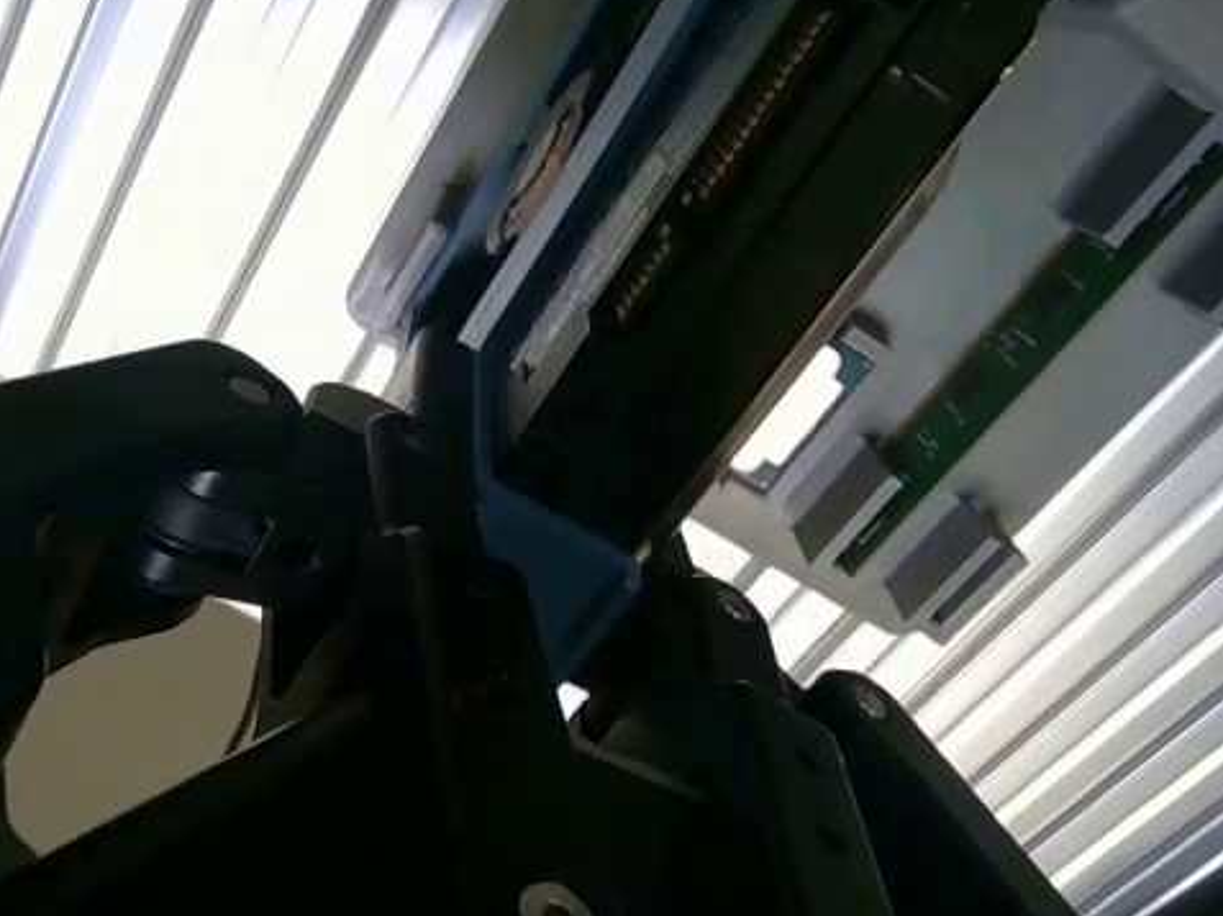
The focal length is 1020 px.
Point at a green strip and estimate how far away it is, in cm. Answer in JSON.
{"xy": [1088, 270], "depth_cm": 25.7}
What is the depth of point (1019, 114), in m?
0.25
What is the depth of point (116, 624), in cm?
10.3
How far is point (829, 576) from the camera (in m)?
0.31
